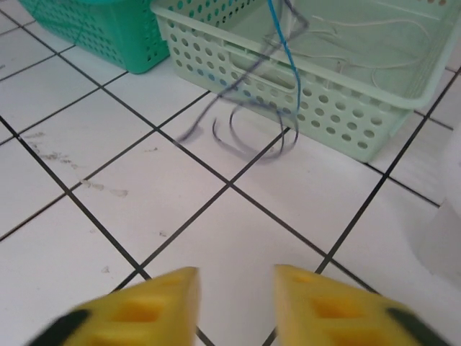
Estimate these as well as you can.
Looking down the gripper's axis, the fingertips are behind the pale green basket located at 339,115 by 16.6 cm.
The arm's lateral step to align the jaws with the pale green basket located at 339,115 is 8.8 cm right.
